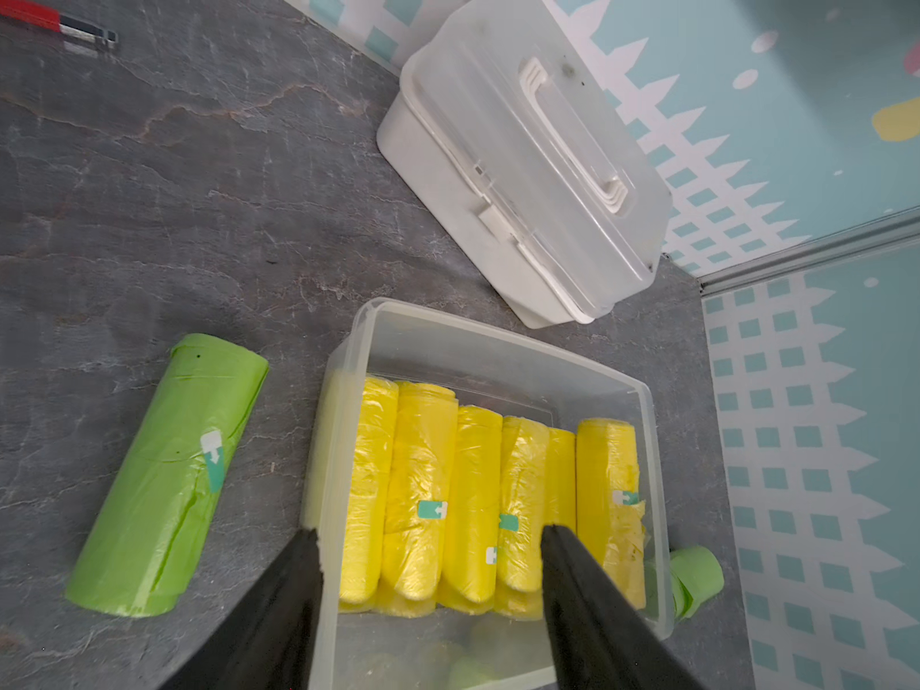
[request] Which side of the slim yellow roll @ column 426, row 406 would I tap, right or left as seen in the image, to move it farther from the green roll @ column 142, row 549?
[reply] left
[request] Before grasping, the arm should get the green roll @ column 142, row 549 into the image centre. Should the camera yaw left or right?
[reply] left
